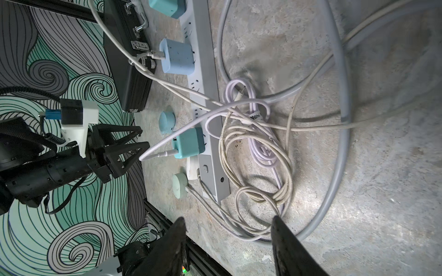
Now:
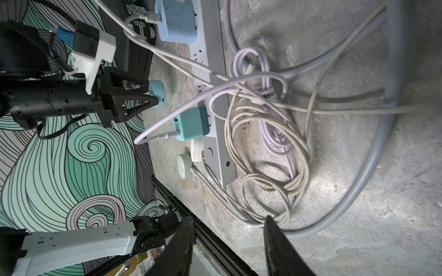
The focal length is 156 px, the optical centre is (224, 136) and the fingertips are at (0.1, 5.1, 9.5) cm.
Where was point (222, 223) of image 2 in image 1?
[217, 242]
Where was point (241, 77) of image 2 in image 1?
[232, 103]
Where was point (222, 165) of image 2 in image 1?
[217, 181]
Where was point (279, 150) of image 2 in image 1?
[267, 163]
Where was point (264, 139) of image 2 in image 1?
[253, 154]
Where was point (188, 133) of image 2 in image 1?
[186, 151]
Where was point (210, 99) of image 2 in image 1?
[206, 121]
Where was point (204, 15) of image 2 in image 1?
[201, 52]
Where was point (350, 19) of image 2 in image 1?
[312, 60]
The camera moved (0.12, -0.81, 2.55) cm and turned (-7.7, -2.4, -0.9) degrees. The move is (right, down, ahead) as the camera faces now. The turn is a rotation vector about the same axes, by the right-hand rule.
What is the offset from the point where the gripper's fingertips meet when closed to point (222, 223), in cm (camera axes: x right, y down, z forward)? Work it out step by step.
In image 1: (217, 242)
Lens distortion: small
Corrected for the turn = (217, 242) rotated by (7.7, 2.4, 0.9) degrees = (222, 214)
Disparity in y = 214 - 223 = -9 px, too small to triangulate
Depth by eye ≈ 32.2 cm
Right of the camera ≈ -0.5 cm
Down from the camera ≈ 16.8 cm
Offset = (right, down, depth) - fingertips = (-0.5, 16.8, 32.2) - (0.1, 5.1, 9.5) = (-0.6, 11.7, 22.7) cm
Between the fingers? no
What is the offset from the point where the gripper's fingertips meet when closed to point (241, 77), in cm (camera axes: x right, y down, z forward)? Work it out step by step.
In image 1: (232, 103)
Lens distortion: small
Corrected for the turn = (232, 103) rotated by (7.7, 2.4, 0.9) degrees = (240, 80)
Disparity in y = 80 - 77 = 3 px, too small to triangulate
Depth by eye ≈ 14.3 cm
Right of the camera ≈ 1.5 cm
Down from the camera ≈ -5.1 cm
Offset = (right, down, depth) - fingertips = (1.5, -5.1, 14.3) - (0.1, 5.1, 9.5) = (1.4, -10.2, 4.8) cm
Between the fingers? no
